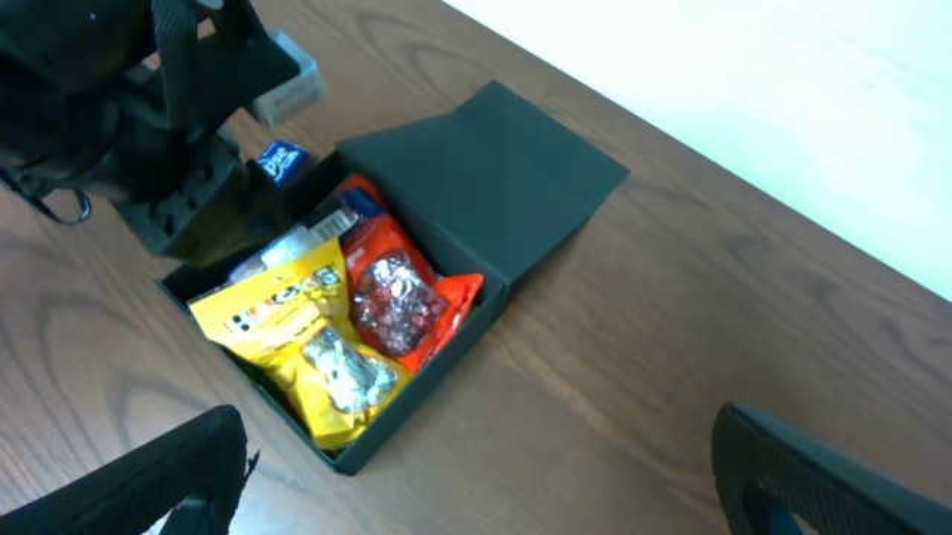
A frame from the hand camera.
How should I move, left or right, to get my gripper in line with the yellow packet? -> left
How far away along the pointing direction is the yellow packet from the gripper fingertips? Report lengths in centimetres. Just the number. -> 22.3
